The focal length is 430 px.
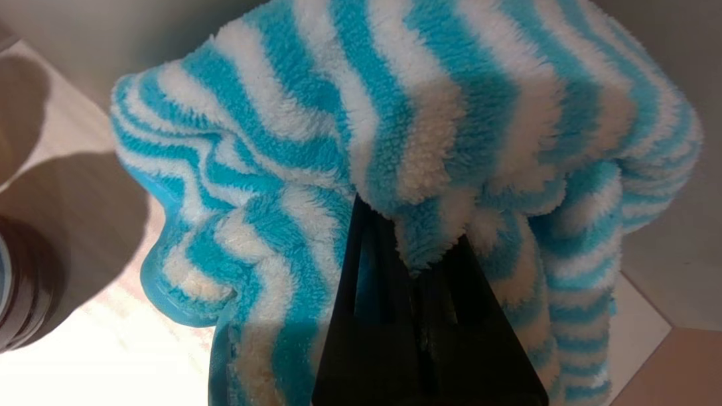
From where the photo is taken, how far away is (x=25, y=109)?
9.08 inches

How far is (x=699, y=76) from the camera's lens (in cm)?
12.1

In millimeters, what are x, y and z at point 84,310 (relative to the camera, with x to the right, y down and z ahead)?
(-138, 54, 212)

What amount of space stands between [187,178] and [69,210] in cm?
14.3

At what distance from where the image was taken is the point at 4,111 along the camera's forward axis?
0.229 metres

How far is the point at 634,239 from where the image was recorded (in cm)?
20.4

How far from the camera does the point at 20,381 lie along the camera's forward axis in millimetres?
203

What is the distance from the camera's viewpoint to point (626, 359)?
0.235 meters

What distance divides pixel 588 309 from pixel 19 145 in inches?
10.78

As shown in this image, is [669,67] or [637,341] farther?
[637,341]

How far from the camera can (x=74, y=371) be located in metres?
0.206

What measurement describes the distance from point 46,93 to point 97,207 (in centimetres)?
7.1

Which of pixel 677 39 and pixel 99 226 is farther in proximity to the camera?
pixel 99 226

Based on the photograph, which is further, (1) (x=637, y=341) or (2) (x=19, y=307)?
(1) (x=637, y=341)

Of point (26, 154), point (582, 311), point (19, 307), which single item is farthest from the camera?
point (26, 154)

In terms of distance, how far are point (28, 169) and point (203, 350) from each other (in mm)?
132

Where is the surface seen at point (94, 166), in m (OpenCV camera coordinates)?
(-0.141, -0.019, 0.228)

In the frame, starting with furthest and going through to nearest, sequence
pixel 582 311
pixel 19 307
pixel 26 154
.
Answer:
1. pixel 26 154
2. pixel 19 307
3. pixel 582 311

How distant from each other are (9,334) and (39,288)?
2.2cm

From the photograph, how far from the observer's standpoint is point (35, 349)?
0.679 ft

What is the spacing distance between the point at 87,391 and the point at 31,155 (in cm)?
12.5

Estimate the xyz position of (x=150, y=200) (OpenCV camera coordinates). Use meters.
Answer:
(-0.111, -0.001, 0.227)

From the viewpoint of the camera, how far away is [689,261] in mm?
184
